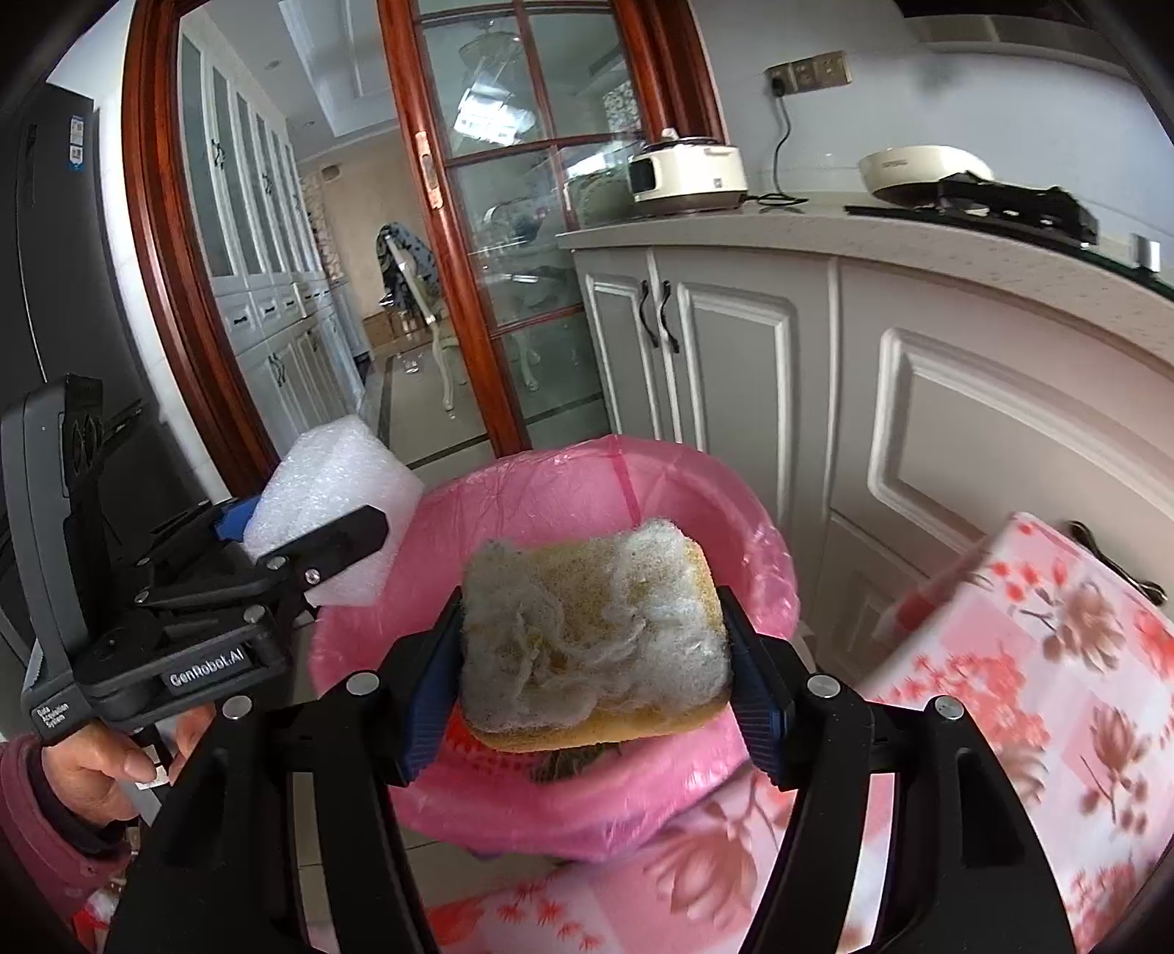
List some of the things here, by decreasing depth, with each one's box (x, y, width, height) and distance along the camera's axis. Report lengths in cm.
white cabinet: [319, 305, 46, 107], 266.2 cm
white chair: [385, 236, 74, 176], 225.8 cm
glass door: [278, 139, 45, 141], 225.4 cm
glass door: [253, 113, 51, 164], 166.1 cm
white cabinet: [238, 343, 69, 113], 127.6 cm
white cabinet: [575, 249, 99, 191], 86.1 cm
white cabinet: [653, 249, 185, 349], 57.4 cm
white cabinet: [803, 514, 122, 170], 53.0 cm
pink trash bin: [309, 436, 489, 425], 12.2 cm

